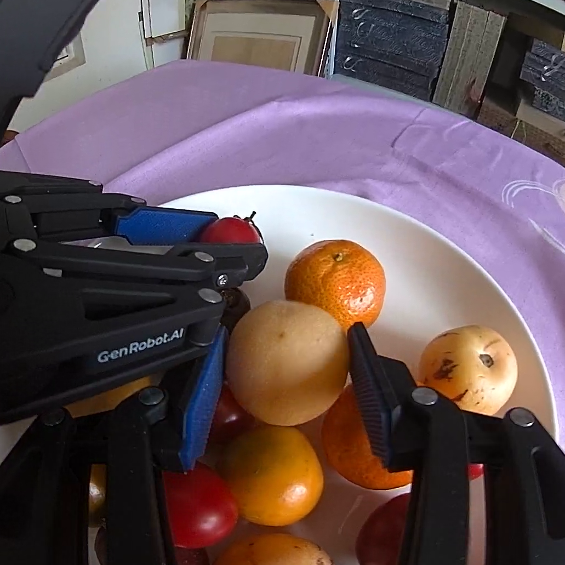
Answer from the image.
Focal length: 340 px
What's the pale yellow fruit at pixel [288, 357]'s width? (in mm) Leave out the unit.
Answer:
40
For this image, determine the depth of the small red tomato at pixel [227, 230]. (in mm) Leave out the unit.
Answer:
160
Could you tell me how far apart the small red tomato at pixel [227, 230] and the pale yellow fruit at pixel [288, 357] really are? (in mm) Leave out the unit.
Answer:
79
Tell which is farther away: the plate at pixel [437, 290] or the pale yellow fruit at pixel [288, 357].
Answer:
plate
